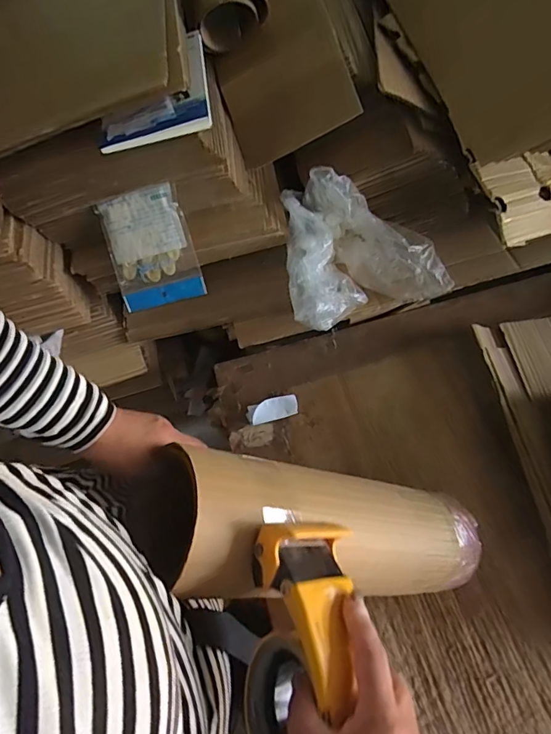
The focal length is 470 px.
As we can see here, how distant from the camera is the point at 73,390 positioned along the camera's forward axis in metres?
0.402

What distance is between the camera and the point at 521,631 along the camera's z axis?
58.8 cm

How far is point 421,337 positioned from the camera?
81.4 cm

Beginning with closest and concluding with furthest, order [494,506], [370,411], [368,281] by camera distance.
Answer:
[494,506] → [370,411] → [368,281]

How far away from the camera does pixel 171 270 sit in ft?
2.541

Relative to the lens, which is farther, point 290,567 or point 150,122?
point 150,122

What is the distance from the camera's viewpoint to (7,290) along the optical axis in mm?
759

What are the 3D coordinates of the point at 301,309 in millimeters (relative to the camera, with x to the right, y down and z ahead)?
(41, -92, 749)

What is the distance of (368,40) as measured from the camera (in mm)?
801

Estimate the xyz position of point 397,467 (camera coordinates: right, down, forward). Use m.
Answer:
(0.182, 0.150, 0.703)

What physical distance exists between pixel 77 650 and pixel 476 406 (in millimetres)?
671

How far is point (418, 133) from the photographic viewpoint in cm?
73.5

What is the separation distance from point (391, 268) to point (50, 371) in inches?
21.91

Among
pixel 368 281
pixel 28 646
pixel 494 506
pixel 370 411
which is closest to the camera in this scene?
pixel 28 646

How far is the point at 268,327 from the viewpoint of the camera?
2.597ft

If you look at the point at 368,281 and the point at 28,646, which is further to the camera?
the point at 368,281

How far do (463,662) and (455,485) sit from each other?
21.9 centimetres

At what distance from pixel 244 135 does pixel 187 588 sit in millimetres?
712

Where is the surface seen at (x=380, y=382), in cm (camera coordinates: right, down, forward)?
(17.2, 2.5, 77.0)

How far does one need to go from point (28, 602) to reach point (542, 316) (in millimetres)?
851

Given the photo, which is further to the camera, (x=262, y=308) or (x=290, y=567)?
(x=262, y=308)

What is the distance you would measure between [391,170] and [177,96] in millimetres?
350

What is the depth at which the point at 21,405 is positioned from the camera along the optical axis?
37.8 centimetres
